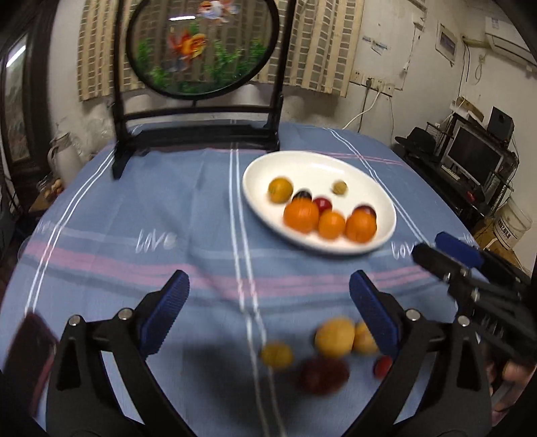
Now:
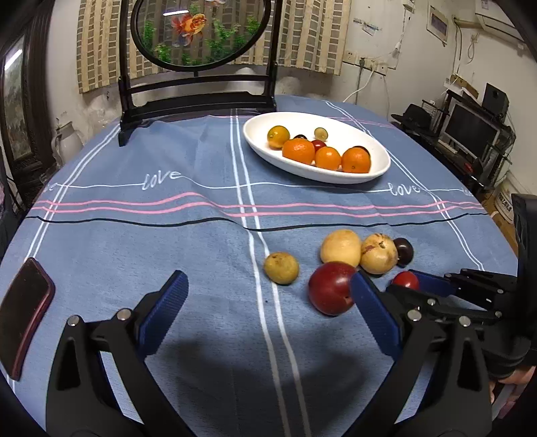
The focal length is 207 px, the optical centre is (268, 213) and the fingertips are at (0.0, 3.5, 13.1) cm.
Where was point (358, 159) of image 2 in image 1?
[364, 226]
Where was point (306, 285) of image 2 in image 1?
[298, 368]
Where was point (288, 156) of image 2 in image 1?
[290, 224]
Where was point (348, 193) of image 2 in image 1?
[349, 262]
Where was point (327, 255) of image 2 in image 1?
[321, 344]
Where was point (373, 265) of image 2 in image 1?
[365, 349]
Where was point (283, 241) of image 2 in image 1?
[279, 324]
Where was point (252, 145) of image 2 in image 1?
[252, 205]
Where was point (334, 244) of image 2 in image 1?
[328, 335]
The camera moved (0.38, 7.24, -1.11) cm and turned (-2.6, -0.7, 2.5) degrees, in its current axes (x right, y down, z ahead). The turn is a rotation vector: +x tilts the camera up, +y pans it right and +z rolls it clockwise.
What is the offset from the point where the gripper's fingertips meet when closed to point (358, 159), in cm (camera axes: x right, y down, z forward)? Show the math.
Same point in image 1: (364, 226)
Lens distortion: too large to triangulate
Estimated depth ≈ 25.1 cm
Right of the camera ≈ 12.1 cm
Down from the camera ≈ -7.2 cm
Offset = (right, down, depth) - fingertips = (12.1, -7.2, 25.1) - (0.0, 3.5, 13.1) = (12.1, -10.7, 12.0) cm
Between the fingers? no
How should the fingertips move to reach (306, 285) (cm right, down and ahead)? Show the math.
Same point in image 1: (298, 368)
Lens distortion: too large to triangulate
Estimated depth ≈ 16.3 cm
Right of the camera ≈ 3.2 cm
Down from the camera ≈ 6.0 cm
Offset = (right, down, depth) - fingertips = (3.2, 6.0, 16.3) - (0.0, 3.5, 13.1) = (3.2, 2.5, 3.2) cm
Between the fingers? no
